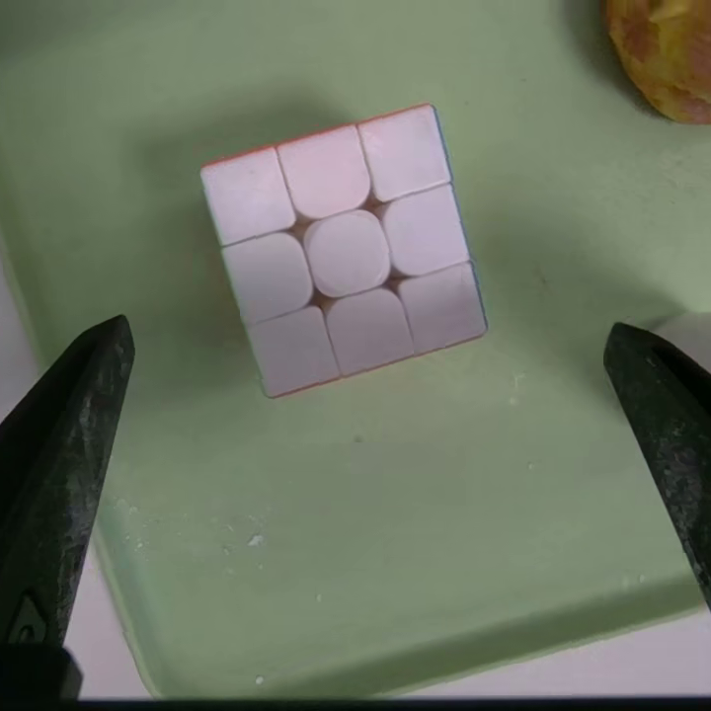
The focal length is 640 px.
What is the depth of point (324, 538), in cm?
21.7
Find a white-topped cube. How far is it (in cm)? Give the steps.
Pixel: (246, 191)
Edge pixels: (236, 157), (259, 235)
Span in the image = √((259 - 236)² + (235 - 157)²) = 81 px
True span ≈ 1.8 cm
Depth = focal length · true span / span in the image = 640 · 1.8 / 81 = 14.2 cm
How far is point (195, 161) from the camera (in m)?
0.195
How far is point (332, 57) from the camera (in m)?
0.193
